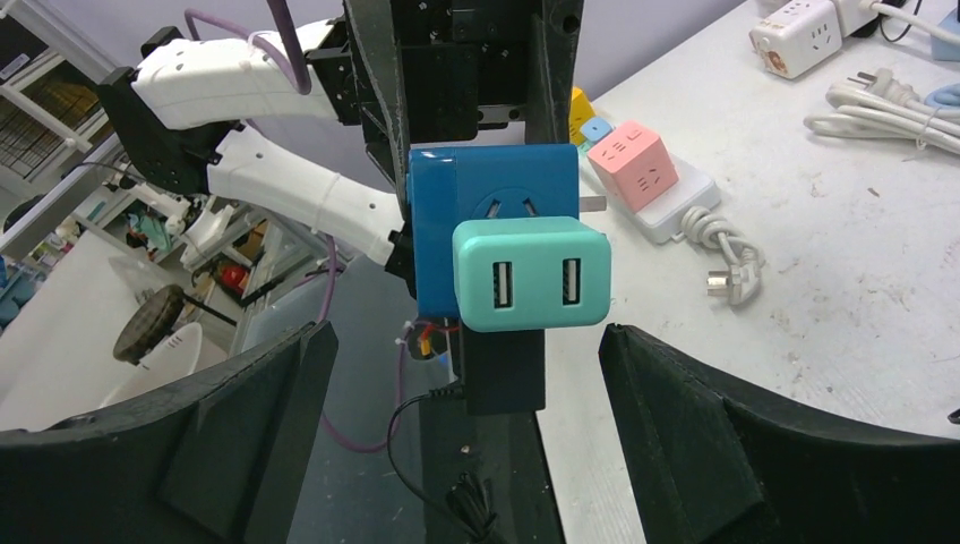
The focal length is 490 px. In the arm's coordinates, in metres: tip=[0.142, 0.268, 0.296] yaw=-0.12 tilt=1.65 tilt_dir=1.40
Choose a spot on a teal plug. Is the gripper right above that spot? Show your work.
Teal plug: pixel (531, 261)
Where the gripper would land: below the image
Error right in the image ≈ 0.033 m
Error up in the image ≈ -0.004 m
Image right, in the arm's axes = (cos(yaw), sin(yaw)) = (cos(-0.12), sin(-0.12)) = (0.993, -0.120)
Image up, in the arm's axes = (-sin(yaw), cos(yaw)) = (0.120, 0.993)
Move = error right × image right + error up × image up = 0.033 × (0.993, -0.120) + (-0.004) × (0.120, 0.993) = (0.032, -0.008) m
Target = tip + move = (0.142, 0.268) + (0.032, -0.008) = (0.174, 0.260) m
Distance to move = √(0.032² + (-0.008)²) = 0.033 m
Lined up (within 0.02 m)? 0.033 ≥ 0.02, so no
